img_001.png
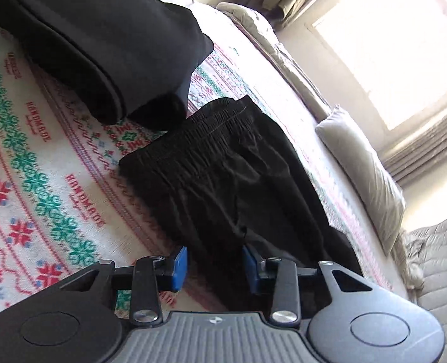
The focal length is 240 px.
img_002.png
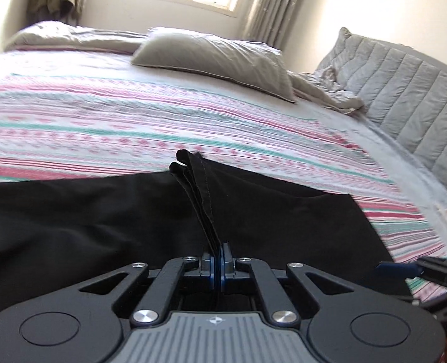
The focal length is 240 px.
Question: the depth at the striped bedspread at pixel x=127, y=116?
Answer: About 37.5 cm.

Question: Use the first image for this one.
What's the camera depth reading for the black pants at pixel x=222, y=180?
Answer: About 19.3 cm.

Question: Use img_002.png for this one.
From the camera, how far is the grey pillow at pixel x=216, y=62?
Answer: About 79.1 cm.

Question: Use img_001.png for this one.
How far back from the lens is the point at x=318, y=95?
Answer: About 107.9 cm.

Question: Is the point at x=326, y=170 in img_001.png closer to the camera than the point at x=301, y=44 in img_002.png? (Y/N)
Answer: Y.

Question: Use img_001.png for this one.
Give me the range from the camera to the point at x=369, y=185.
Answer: About 80.5 cm.

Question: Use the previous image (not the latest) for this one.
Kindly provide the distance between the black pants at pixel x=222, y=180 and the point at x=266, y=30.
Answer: About 119.7 cm.

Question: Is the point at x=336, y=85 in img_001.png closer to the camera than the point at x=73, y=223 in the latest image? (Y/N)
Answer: N.

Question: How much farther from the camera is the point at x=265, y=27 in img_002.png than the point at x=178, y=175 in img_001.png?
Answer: 189.7 cm.

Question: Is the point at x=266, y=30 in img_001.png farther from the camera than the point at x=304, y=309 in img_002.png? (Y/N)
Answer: Y.

